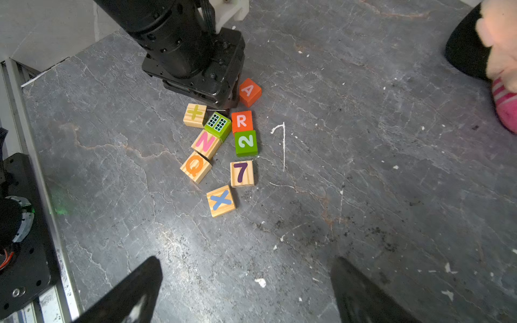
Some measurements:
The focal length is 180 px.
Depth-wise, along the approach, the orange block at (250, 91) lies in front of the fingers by 0.22 m.
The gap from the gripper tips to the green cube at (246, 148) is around 0.16 m.
